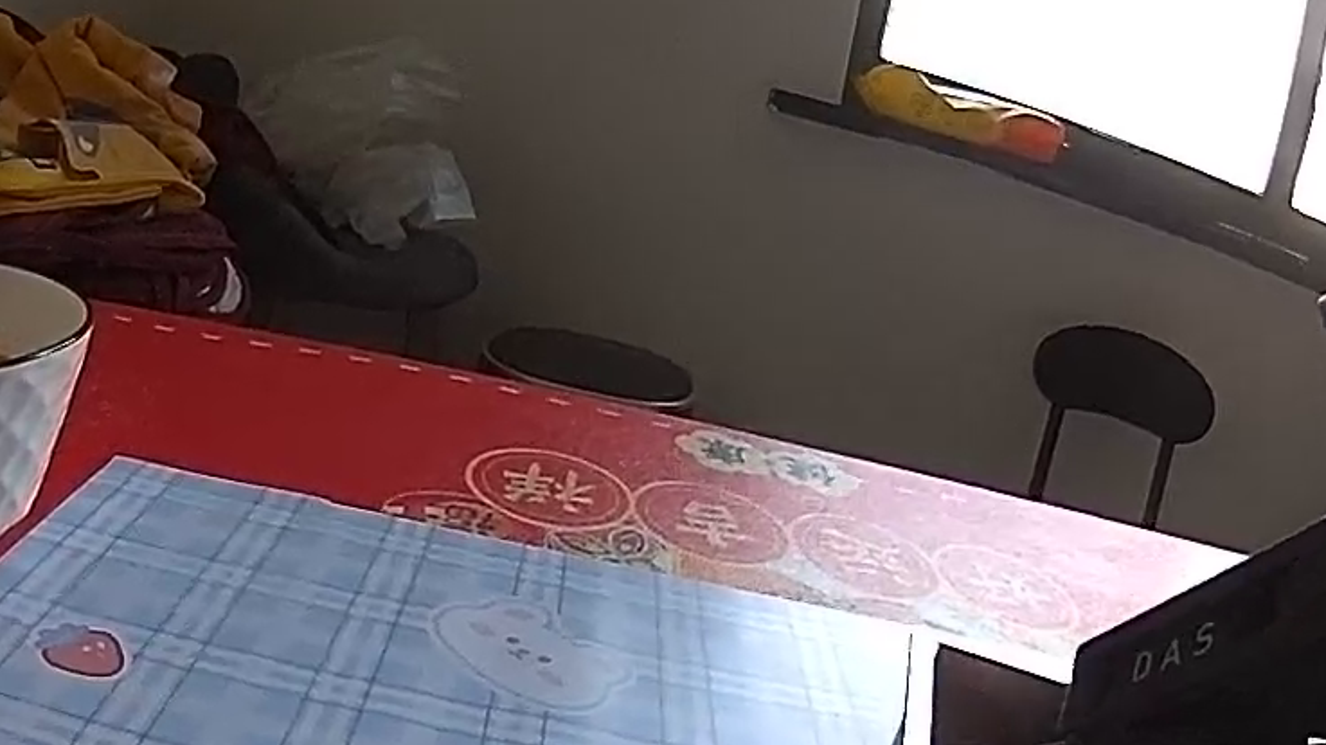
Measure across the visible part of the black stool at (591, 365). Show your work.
Real size ≈ 22.7 cm
Opposite edges: (488, 343), (694, 388)
Apparent size = √((694 − 488)² + (388 − 343)²) = 211 px
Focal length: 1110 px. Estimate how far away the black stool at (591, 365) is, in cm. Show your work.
Depth = focal length × real size / apparent size = 1110 × 22.7 / 211 = 119.4 cm
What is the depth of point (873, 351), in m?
1.28
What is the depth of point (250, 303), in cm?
98.6
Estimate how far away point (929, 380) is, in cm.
128.5
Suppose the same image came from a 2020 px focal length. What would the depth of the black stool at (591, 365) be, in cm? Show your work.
Depth = focal length × real size / apparent size = 2020 × 22.7 / 211 = 217.3 cm
